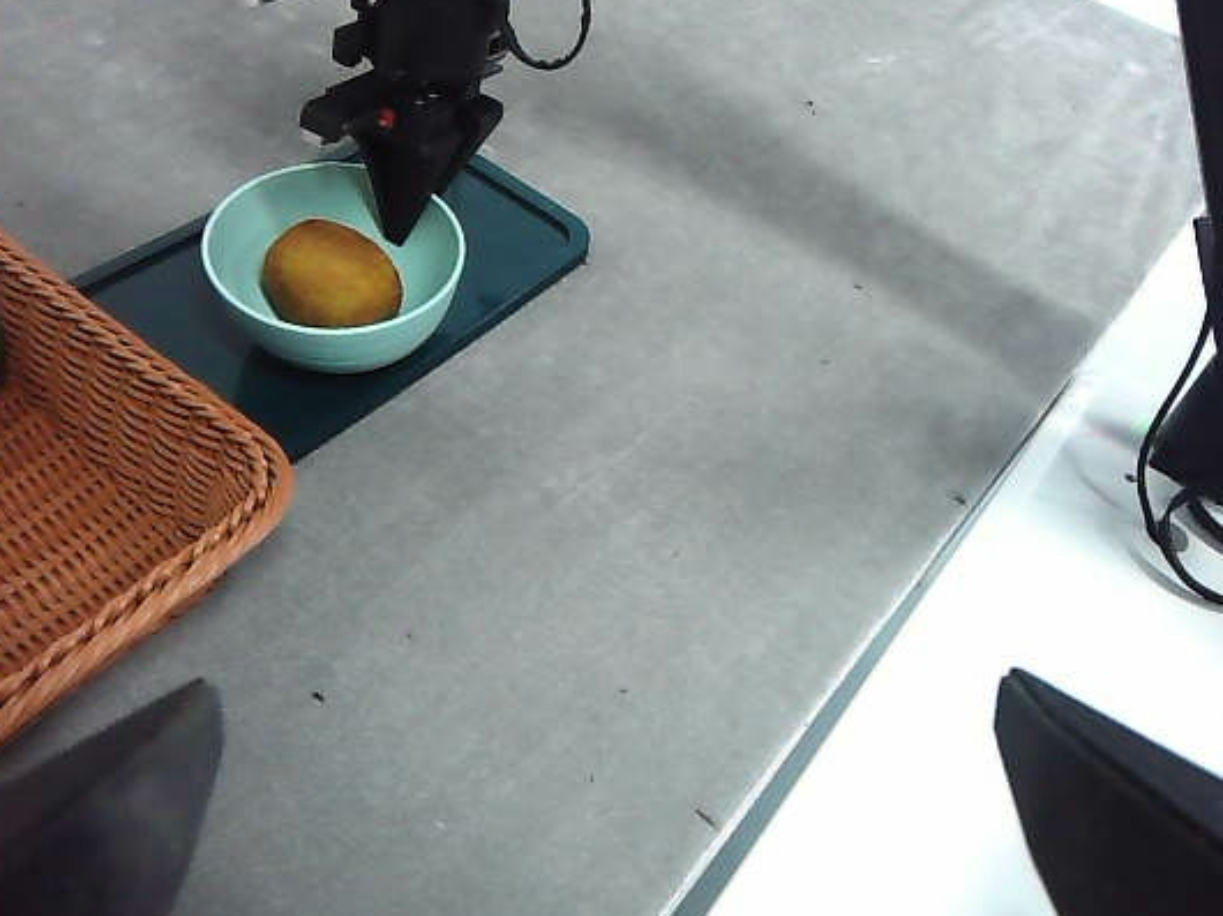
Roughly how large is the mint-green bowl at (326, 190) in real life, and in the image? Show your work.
True size ≈ 12.0 cm
Opposite edges: (210, 215), (444, 314)
Apparent size = sqrt((444 - 210)^2 + (314 - 215)^2) = 254 px
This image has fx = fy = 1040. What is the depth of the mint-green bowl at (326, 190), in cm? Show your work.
Depth = focal length * true size / apparent size = 1040 * 12.0 / 254 = 49.1 cm
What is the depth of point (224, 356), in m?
0.522
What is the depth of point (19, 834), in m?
0.088
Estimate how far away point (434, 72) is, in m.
0.492
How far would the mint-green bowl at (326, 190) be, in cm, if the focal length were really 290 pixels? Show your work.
Depth = focal length * true size / apparent size = 290 * 12.0 / 254 = 13.7 cm
